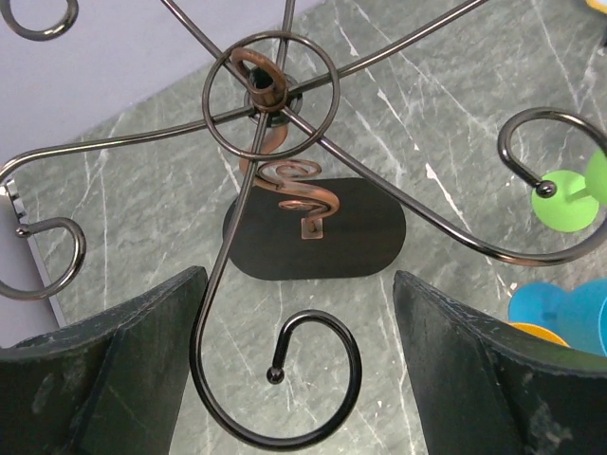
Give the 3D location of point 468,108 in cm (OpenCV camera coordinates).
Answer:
(20.9, -15.3, 46.5)

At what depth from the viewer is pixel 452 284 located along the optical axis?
0.434m

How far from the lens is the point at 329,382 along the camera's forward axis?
0.431 metres

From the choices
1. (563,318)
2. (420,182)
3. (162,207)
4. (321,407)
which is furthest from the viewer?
(162,207)

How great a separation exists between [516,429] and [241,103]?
0.492 m

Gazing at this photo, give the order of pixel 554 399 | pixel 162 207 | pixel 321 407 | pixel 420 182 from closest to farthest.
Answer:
pixel 554 399
pixel 321 407
pixel 420 182
pixel 162 207

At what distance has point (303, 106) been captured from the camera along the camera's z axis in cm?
48.9

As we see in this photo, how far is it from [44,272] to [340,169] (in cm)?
42.5

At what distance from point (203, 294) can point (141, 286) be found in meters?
0.366

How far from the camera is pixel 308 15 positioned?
0.509 metres

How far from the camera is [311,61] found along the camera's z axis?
498 mm

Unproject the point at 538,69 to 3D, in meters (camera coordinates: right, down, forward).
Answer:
(0.298, -0.203, 0.463)

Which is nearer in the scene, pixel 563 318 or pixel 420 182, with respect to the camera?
pixel 563 318

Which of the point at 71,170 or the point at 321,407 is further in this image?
the point at 71,170

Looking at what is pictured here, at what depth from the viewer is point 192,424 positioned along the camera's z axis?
44.0cm

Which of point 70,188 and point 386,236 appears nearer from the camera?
point 386,236

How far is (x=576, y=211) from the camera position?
0.429m

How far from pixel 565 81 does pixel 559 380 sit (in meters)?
0.533

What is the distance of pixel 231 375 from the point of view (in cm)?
44.4

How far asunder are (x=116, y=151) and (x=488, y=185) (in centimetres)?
48.9

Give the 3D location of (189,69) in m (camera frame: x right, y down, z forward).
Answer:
(-0.157, -0.222, 0.510)

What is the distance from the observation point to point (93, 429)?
0.252ft

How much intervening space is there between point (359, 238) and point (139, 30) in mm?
347
